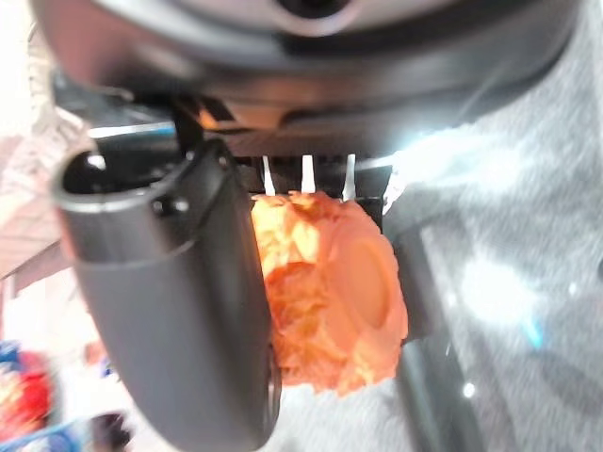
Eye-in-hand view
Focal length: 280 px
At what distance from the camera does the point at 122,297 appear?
about 4.5cm
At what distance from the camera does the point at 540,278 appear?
about 14.6cm
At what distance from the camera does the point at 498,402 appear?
about 15.4cm
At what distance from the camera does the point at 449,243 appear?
about 17.3cm
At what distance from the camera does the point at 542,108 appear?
about 14.8cm
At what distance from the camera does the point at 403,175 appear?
about 19.2cm
